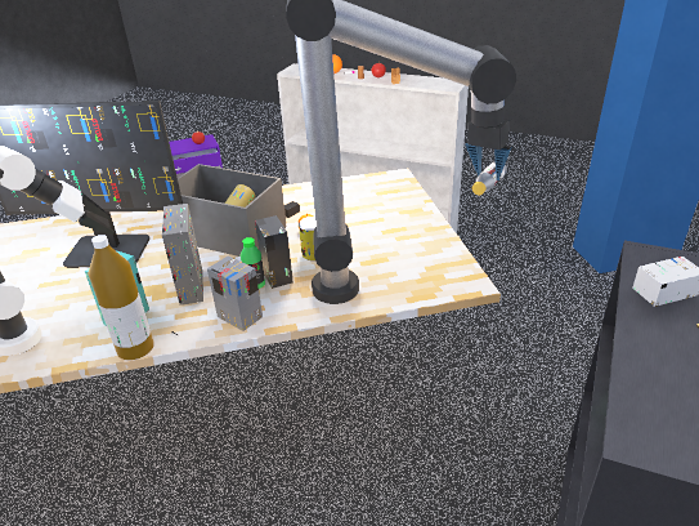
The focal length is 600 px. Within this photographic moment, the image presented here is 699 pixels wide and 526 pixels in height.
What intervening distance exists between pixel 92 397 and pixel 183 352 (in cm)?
114.0

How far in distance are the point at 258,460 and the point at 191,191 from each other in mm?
948

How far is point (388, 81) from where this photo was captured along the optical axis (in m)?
2.480

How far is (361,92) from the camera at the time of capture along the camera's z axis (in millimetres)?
2678

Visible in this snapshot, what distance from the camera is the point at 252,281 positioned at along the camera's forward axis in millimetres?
1453

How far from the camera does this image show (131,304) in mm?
1347

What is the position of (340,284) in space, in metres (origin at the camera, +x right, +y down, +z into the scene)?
(-0.023, 0.056, 1.558)

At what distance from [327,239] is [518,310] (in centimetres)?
150.1

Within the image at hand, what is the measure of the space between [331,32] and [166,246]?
652 millimetres

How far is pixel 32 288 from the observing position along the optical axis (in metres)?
1.675

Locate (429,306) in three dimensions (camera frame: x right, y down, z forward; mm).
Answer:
(208, 112, 1541)

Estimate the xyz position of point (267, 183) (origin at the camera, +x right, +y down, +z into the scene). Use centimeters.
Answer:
(-25.1, -24.2, 183.0)

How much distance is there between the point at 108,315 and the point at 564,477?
1507 millimetres

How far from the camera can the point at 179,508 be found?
192.5cm

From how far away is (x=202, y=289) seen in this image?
1.624 m

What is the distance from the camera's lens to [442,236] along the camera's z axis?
1.818 metres

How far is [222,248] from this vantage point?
1779mm

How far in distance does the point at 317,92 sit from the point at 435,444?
135.0 cm
